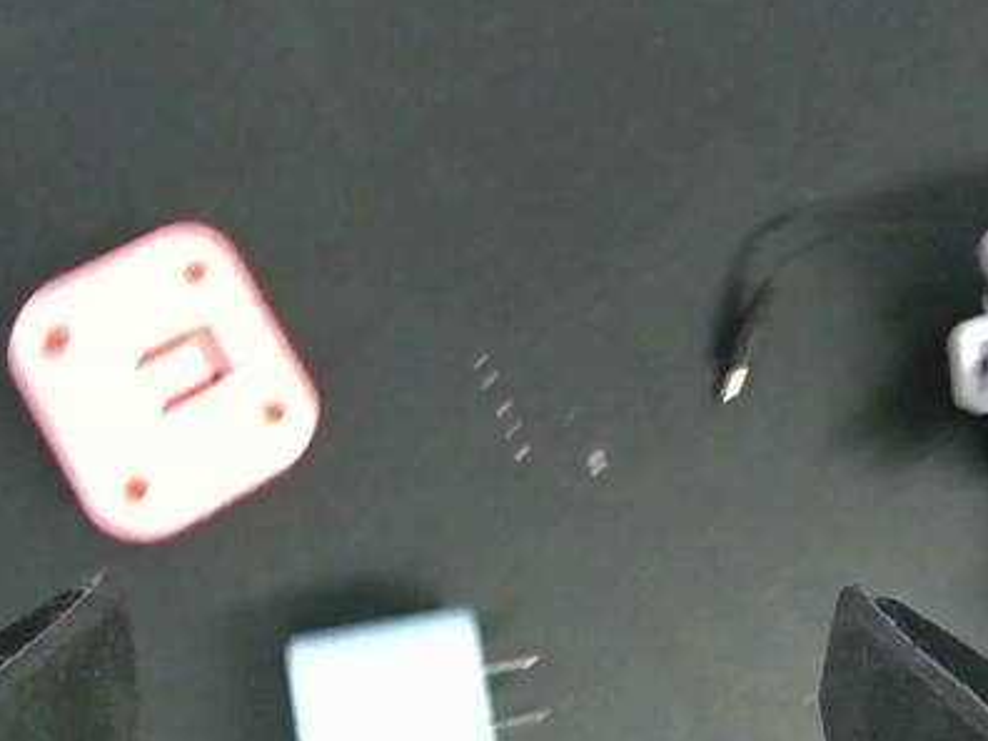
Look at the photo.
### Find the real distance, not the image one, between the pink square adapter seen at (165, 375) and the light blue plug seen at (397, 722). Give it in inches.
3.8 in

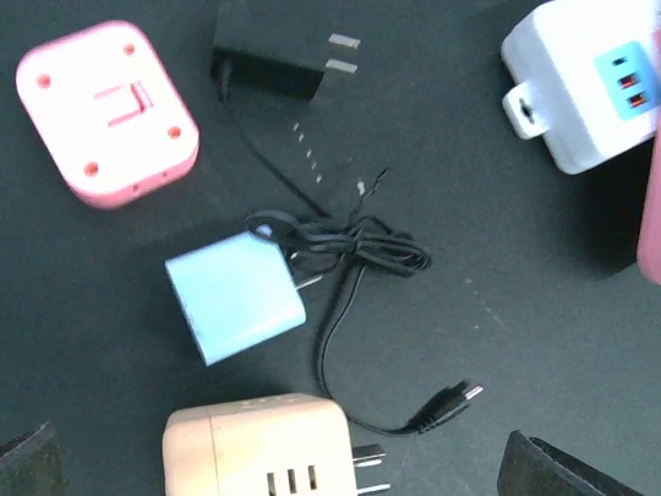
### Find the real distance, not the image one, between the blue plug seen at (236, 298) and the black charger seen at (272, 55). Give it in inches.
4.1 in

